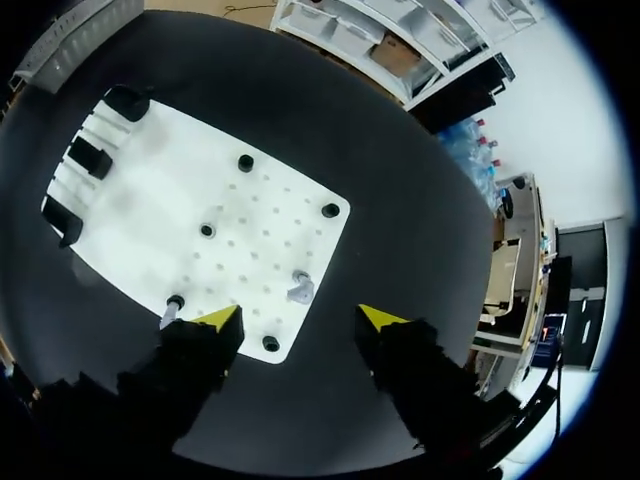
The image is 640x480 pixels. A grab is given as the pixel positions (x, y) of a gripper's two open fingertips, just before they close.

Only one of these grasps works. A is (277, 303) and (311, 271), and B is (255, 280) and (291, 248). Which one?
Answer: A

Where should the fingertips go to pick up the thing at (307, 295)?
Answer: [[281, 268], [305, 306]]

